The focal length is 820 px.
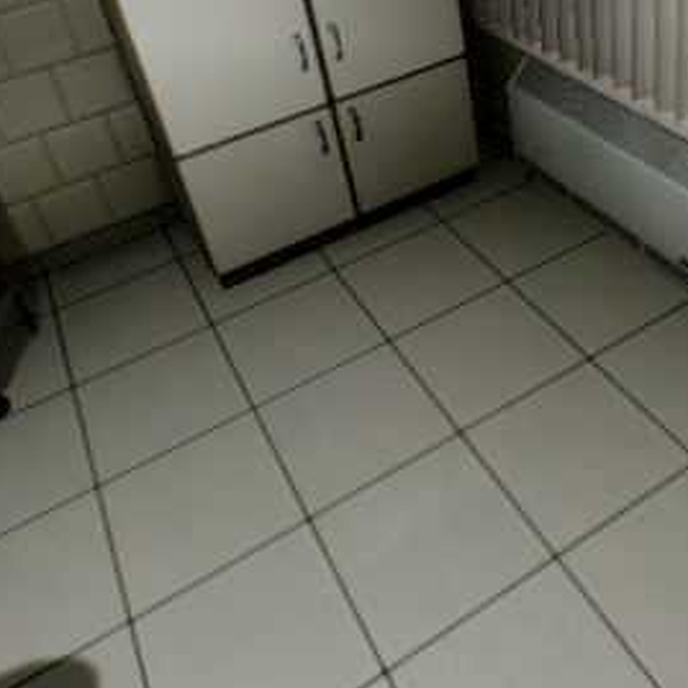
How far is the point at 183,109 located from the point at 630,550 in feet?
6.45

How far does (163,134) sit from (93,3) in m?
0.72

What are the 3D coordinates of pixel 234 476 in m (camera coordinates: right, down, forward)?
(-0.31, 0.37, 2.72)

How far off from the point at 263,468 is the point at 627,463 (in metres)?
1.10

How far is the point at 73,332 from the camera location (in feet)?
11.2

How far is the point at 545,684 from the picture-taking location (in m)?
2.06

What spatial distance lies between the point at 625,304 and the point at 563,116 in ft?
2.35

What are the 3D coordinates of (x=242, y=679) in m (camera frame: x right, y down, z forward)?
(-0.22, 0.77, 2.27)

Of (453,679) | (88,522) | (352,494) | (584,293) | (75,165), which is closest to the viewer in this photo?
(453,679)

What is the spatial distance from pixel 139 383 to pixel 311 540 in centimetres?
97

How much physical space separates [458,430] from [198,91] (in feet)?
4.68

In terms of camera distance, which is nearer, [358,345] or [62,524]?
[62,524]

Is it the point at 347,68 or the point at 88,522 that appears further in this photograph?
the point at 347,68

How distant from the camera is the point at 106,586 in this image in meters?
2.56

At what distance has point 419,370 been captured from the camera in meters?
2.85

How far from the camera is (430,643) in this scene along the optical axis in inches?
86.7

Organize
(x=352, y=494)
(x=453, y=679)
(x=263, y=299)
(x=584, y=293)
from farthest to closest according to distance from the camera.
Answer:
(x=263, y=299)
(x=584, y=293)
(x=352, y=494)
(x=453, y=679)

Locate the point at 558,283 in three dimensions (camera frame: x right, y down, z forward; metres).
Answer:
(0.80, -0.22, 2.99)

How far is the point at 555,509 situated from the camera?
7.73 ft

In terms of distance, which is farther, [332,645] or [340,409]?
[340,409]

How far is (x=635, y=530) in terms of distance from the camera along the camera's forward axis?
2.25m

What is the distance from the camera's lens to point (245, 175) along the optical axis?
3080 millimetres

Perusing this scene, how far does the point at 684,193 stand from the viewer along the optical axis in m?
2.39
